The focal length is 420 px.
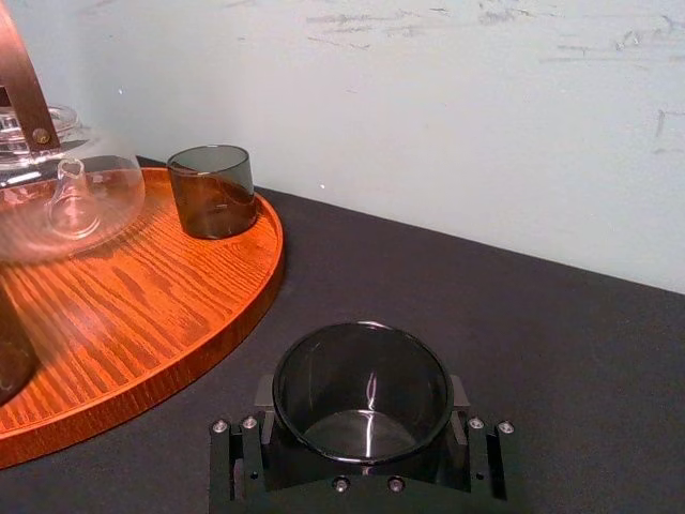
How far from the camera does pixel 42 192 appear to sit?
0.966 ft

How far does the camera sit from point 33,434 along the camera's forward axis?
18.3 cm

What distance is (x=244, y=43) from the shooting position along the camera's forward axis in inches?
15.49

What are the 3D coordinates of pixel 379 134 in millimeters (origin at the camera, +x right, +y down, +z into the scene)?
(30, -113, 367)

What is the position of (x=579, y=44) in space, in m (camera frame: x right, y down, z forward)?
(0.150, -0.140, 0.267)

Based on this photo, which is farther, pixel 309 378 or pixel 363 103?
pixel 363 103

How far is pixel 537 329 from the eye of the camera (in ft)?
0.86

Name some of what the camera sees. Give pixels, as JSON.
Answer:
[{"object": "glass", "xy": [362, 390]}]

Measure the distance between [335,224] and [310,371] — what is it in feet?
0.72

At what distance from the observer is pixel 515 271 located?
31.7cm

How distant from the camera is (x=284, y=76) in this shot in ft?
1.27

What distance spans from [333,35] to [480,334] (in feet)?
0.87

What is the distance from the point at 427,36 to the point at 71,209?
289 mm

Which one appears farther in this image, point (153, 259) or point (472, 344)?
point (153, 259)

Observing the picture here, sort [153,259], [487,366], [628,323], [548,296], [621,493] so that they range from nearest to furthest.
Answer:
[621,493] → [487,366] → [628,323] → [548,296] → [153,259]

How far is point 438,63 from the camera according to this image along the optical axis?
31.5 cm

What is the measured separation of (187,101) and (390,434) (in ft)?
1.39

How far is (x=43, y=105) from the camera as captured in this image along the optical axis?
0.912ft
